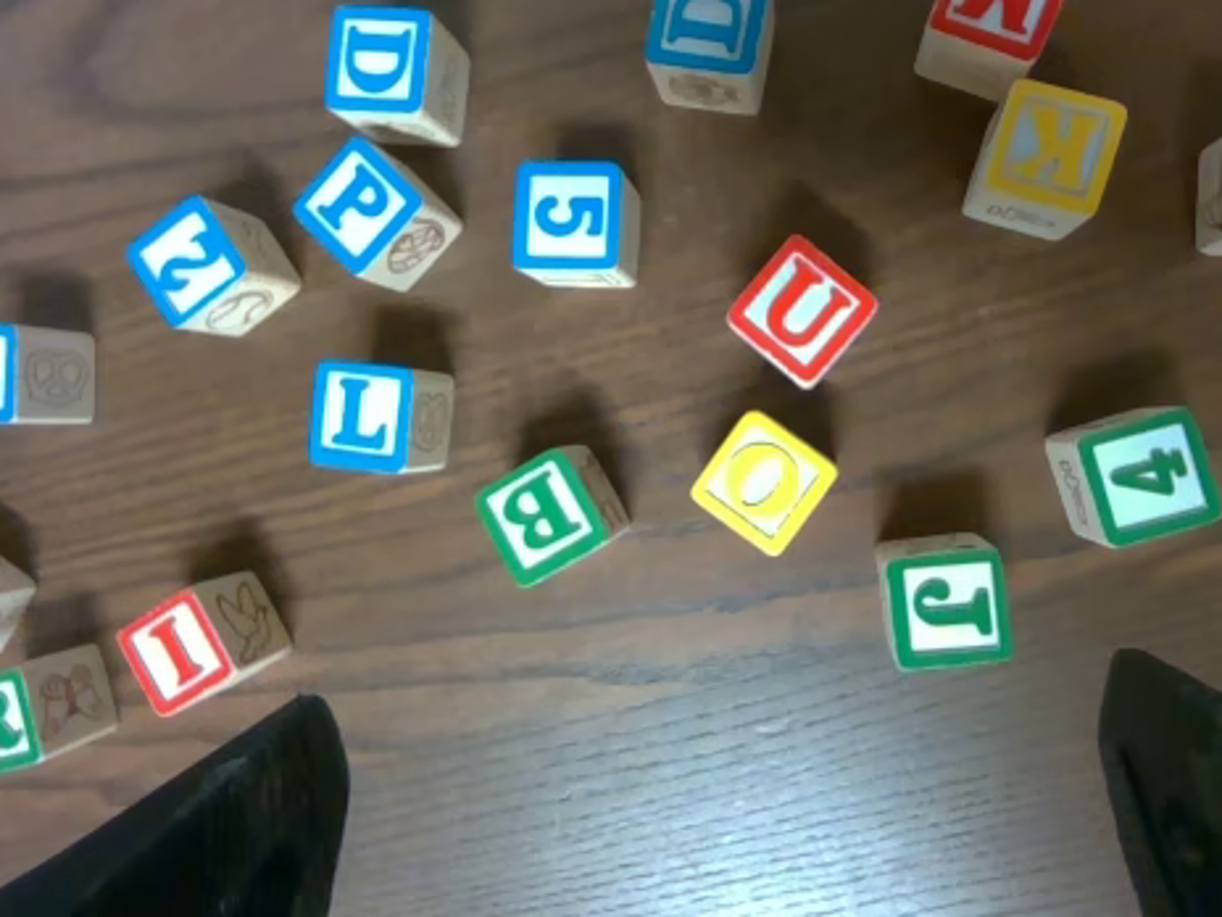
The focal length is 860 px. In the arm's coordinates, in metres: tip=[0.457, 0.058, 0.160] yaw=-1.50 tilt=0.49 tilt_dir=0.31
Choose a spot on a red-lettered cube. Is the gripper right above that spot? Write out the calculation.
Red-lettered cube: pixel (804, 309)
Going straight down, the gripper lands at: (764, 577)
Offset right in the image ≈ 0.012 m
Offset up in the image ≈ 0.075 m
Image right, in the arm's axes = (cos(yaw), sin(yaw)) = (cos(-1.50), sin(-1.50)) = (0.071, -0.997)
Image up, in the arm's axes = (-sin(yaw), cos(yaw)) = (0.997, 0.071)
Move = offset right · image right + offset up · image up = 0.012 · (0.071, -0.997) + 0.075 · (0.997, 0.071) = (0.076, -0.007) m
Target = tip + move = (0.457, 0.058) + (0.076, -0.007) = (0.533, 0.051) m
Length of the move = √(0.076² + (-0.007)²) = 0.076 m
Lined up (within 0.02 m)? 0.076 ≥ 0.02, so no
